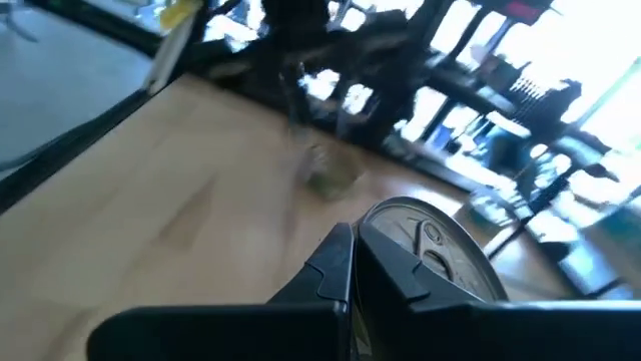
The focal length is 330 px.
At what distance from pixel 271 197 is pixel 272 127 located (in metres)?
0.176

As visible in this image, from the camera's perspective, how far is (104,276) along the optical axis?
23.5 cm

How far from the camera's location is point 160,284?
24.9cm

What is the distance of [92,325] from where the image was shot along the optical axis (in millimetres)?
208

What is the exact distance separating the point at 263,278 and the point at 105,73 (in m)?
0.368

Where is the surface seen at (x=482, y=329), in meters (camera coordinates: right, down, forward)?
(0.017, 0.016, 0.036)

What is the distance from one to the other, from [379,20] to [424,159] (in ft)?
1.458

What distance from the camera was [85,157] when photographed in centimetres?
31.1

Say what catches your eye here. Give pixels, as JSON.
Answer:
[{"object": "pull-tab lid", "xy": [440, 263]}]

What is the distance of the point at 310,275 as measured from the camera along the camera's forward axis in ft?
0.226

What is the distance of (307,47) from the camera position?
271 mm

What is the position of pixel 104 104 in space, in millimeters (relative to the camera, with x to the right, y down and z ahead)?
(-267, -92, 385)

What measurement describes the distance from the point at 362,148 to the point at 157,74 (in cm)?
36.4

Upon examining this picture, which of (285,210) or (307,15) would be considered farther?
(285,210)

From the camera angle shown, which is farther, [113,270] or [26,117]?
[26,117]

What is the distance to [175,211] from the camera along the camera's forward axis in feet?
1.019

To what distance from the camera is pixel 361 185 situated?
0.516 m

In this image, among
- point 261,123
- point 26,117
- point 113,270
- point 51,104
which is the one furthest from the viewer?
point 261,123
